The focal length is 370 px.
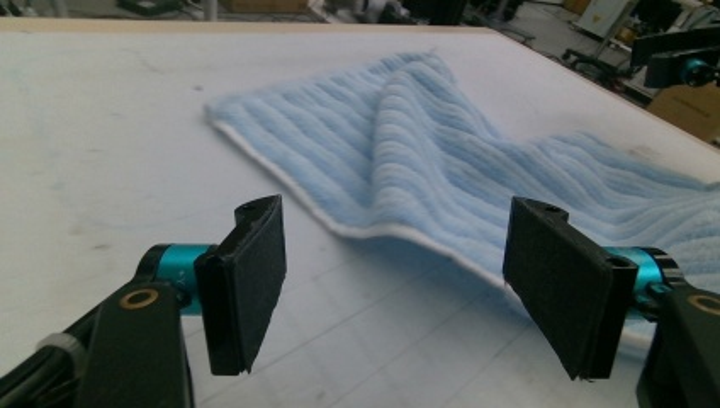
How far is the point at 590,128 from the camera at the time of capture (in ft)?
1.304

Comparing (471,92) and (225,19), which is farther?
(225,19)

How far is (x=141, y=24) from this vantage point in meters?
0.311

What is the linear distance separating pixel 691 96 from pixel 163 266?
3245 millimetres

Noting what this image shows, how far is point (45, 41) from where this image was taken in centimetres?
25.3

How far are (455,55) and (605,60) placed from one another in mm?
3604

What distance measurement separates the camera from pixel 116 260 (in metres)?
0.148

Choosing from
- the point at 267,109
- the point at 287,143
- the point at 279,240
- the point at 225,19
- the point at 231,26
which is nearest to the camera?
the point at 279,240

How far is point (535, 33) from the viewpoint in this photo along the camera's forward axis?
11.447ft

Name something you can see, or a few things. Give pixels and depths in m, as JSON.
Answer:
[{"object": "towel", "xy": [442, 145], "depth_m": 0.265}]

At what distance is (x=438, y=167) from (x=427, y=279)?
9.3 cm

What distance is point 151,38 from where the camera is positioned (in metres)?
0.296

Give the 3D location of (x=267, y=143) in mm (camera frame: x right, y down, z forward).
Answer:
(-58, -38, 230)

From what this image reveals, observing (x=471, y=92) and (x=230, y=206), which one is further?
(x=471, y=92)

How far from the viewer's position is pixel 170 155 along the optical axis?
0.201 meters

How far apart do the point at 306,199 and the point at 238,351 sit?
0.439ft

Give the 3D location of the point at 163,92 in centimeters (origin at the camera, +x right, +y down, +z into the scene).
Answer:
(-13.0, -7.4, 24.3)

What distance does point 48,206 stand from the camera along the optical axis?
0.159 m
